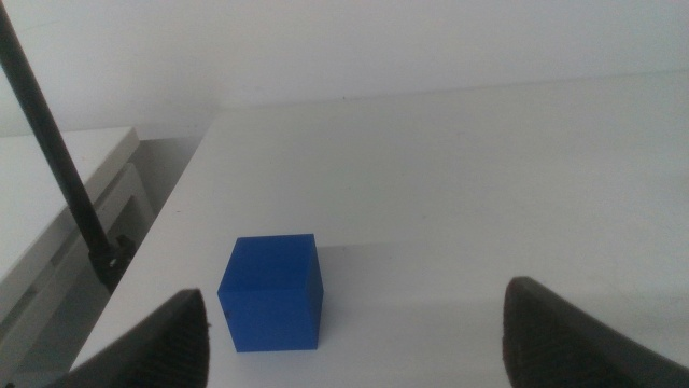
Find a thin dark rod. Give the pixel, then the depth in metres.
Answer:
(59, 162), 0.398 metres

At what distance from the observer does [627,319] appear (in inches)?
11.02

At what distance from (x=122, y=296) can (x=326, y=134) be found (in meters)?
0.270

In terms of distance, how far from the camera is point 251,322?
26.5cm

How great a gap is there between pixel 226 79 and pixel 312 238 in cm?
37.1

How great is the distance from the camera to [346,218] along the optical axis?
39.2 centimetres

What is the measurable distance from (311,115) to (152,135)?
0.220m

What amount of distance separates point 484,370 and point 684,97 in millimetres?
434

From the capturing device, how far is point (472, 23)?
554 millimetres

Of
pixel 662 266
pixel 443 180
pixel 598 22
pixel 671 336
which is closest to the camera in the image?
pixel 671 336

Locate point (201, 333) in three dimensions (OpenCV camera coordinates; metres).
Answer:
(-0.034, 0.033, 0.115)

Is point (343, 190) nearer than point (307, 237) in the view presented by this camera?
No

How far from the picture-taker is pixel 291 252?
0.896ft

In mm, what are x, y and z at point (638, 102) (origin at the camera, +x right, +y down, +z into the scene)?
(311, -96, 519)

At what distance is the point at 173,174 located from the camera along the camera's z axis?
0.664m

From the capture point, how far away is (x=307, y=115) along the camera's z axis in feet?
1.884

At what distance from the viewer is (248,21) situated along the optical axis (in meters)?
0.556

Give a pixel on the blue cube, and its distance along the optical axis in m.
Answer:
(272, 291), 0.251 m

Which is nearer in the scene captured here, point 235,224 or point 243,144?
point 235,224
